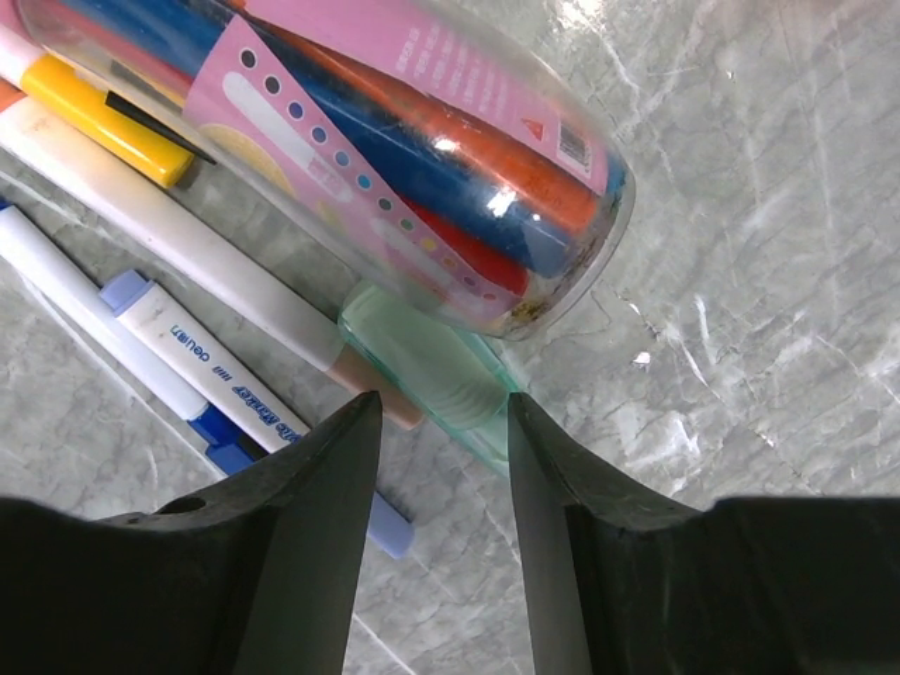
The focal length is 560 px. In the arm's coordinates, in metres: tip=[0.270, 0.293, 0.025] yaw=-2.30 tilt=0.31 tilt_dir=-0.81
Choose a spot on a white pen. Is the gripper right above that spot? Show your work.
White pen: at (211, 373)
Where the gripper would land: (440, 402)
Gap right in the picture ≈ -0.062 m
Gap up in the picture ≈ 0.008 m
Picture right, in the arm's axes = (cos(yaw), sin(yaw)) = (cos(-2.30), sin(-2.30)) = (-0.666, -0.746)
Picture up, in the arm's axes = (-sin(yaw), cos(yaw)) = (0.746, -0.666)
Move = gap right × picture right + gap up × picture up = -0.062 × (-0.666, -0.746) + 0.008 × (0.746, -0.666) = (0.047, 0.041) m
New position = tip + move = (0.270, 0.293) + (0.047, 0.041) = (0.317, 0.334) m
Length of the move = √(0.047² + 0.041²) = 0.062 m
Lined up (within 0.02 m)? 0.062 ≥ 0.02, so no
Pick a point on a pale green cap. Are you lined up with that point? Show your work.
Pale green cap: at (422, 359)
Where the gripper would land: (440, 402)
Gap right in the picture ≈ -0.005 m
Gap up in the picture ≈ 0.013 m
Picture right, in the arm's axes = (cos(yaw), sin(yaw)) = (cos(-2.30), sin(-2.30)) = (-0.666, -0.746)
Picture up, in the arm's axes = (-sin(yaw), cos(yaw)) = (0.746, -0.666)
Move = gap right × picture right + gap up × picture up = -0.005 × (-0.666, -0.746) + 0.013 × (0.746, -0.666) = (0.013, -0.005) m
New position = tip + move = (0.270, 0.293) + (0.013, -0.005) = (0.283, 0.288) m
Length of the move = √(0.013² + (-0.005)²) = 0.014 m
Lined up (within 0.02 m)? 0.014 < 0.02, so yes
